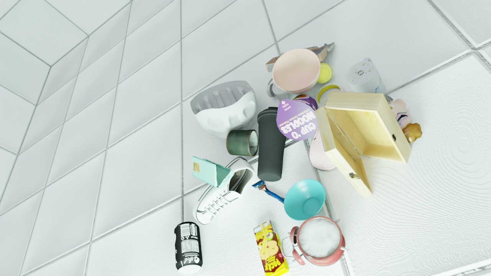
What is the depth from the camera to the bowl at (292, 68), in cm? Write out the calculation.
Edges: (271, 71), (319, 71)
Actual span across the line of sight ≈ 15.2 cm
Span in pixels = 319 − 271 = 48 px
Focal length ≈ 350 px
Distance from the camera = focal length × actual span / span in pixels = 350 × 15.2 / 48 = 110.8 cm
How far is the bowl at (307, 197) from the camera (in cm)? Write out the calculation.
Edges: (283, 199), (325, 199)
Actual span across the line of sight ≈ 11.1 cm
Span in pixels = 325 − 283 = 42 px
Distance from the camera = focal length × actual span / span in pixels = 350 × 11.1 / 42 = 92.5 cm
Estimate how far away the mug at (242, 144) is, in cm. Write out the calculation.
Edges: (226, 142), (258, 142)
Actual span across the line of sight ≈ 10.4 cm
Span in pixels = 258 − 226 = 32 px
Distance from the camera = focal length × actual span / span in pixels = 350 × 10.4 / 32 = 113.8 cm
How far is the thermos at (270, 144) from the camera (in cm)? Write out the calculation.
Edges: (271, 106), (271, 181)
Actual span across the line of sight ≈ 23.2 cm
Span in pixels = 181 − 106 = 75 px
Distance from the camera = focal length × actual span / span in pixels = 350 × 23.2 / 75 = 108.3 cm
